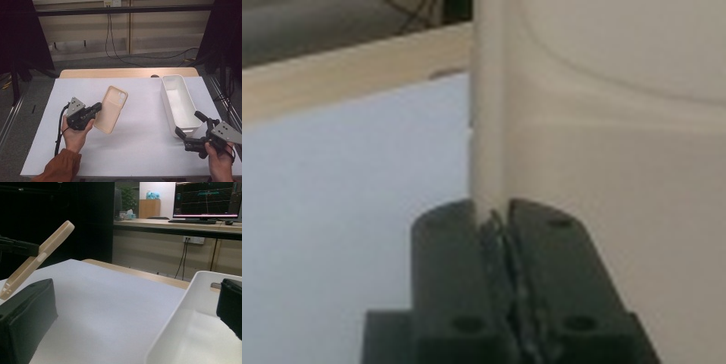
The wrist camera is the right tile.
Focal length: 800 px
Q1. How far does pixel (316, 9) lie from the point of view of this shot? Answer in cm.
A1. 183.5 cm

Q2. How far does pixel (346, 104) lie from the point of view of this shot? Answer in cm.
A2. 43.8 cm

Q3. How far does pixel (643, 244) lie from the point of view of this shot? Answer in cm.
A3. 11.4 cm

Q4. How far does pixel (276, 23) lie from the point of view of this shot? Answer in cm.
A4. 177.0 cm

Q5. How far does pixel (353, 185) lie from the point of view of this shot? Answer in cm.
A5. 37.3 cm

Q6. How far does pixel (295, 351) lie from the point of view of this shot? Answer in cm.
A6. 28.1 cm

